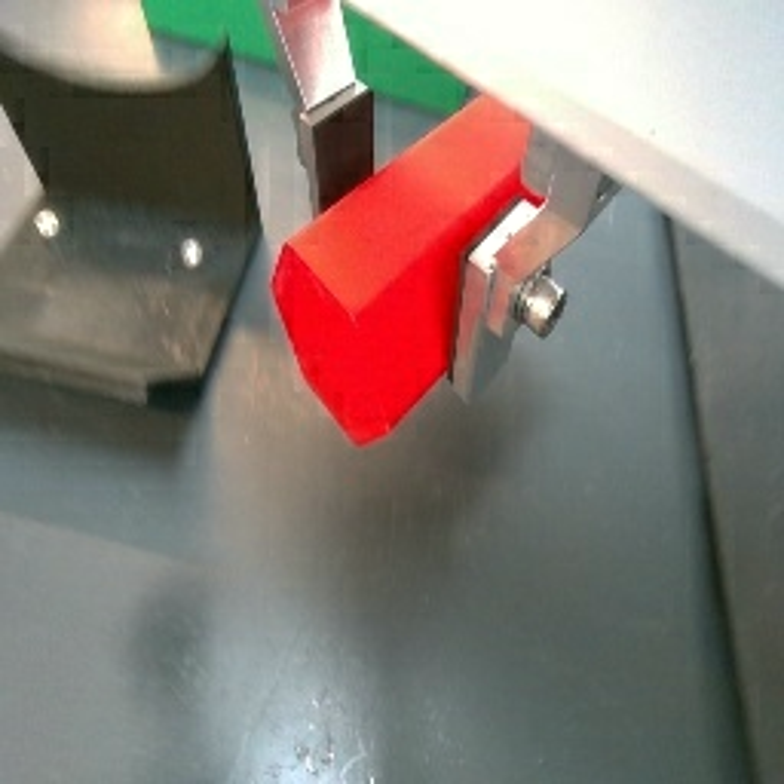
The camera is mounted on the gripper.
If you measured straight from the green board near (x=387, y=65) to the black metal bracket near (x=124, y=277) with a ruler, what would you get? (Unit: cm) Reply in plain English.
distance from the green board near (x=387, y=65) to the black metal bracket near (x=124, y=277) is roughly 17.8 centimetres
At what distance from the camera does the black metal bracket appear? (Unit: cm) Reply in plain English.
Seen from the camera, the black metal bracket lies at a depth of 22.3 centimetres.
